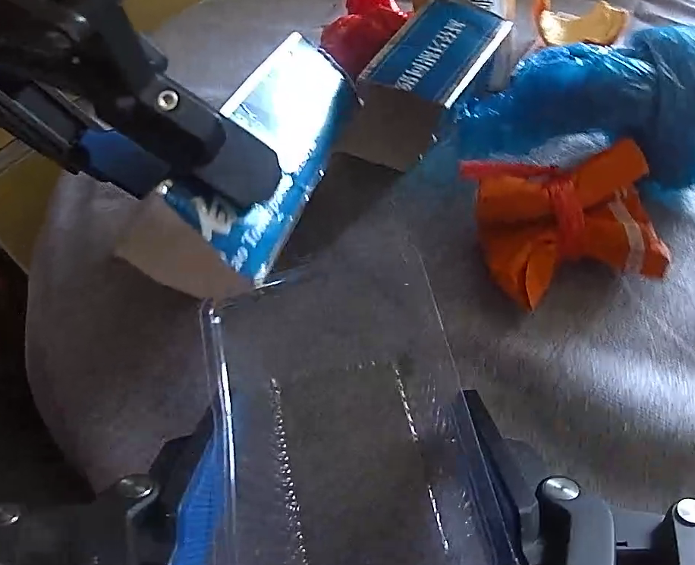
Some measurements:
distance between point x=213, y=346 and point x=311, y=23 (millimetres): 295
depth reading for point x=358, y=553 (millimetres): 113
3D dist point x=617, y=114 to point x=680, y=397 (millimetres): 106
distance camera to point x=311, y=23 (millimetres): 340
